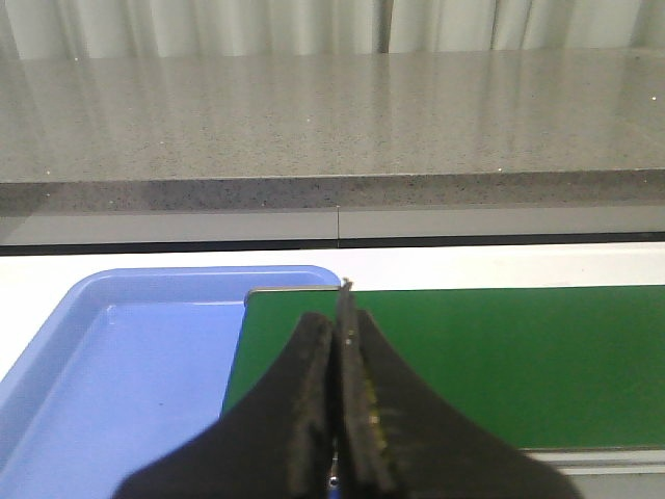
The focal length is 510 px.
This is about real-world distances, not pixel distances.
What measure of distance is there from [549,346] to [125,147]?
1.767 ft

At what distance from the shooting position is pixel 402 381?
0.080 m

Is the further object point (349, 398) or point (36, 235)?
point (36, 235)

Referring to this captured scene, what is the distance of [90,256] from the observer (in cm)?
59.6

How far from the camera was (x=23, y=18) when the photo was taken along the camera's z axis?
1077 millimetres

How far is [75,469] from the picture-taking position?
0.358 m

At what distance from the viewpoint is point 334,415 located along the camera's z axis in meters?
0.095

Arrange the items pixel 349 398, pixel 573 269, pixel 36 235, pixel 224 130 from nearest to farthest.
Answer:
pixel 349 398
pixel 573 269
pixel 36 235
pixel 224 130

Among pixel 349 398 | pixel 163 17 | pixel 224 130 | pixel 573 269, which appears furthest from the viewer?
pixel 163 17

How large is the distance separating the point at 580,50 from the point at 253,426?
4.028 ft

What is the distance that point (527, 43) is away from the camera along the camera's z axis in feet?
3.690

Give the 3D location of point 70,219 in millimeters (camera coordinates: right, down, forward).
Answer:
(-301, -8, 587)

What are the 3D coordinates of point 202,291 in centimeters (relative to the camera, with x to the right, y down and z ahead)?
(-13.2, 6.5, 51.2)

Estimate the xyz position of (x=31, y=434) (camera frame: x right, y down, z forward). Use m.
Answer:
(-0.226, 0.155, 0.384)

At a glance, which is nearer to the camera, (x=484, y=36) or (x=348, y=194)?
(x=348, y=194)

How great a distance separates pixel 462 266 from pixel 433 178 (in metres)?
0.104

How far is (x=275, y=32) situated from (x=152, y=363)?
2.899 ft

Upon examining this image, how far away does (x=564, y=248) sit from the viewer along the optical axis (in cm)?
59.5

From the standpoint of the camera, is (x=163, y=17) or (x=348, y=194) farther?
(x=163, y=17)

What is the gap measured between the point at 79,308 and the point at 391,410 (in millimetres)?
481

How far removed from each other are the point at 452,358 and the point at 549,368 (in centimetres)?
6.3

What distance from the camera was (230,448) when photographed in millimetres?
63

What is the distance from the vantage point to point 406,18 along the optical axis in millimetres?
1115
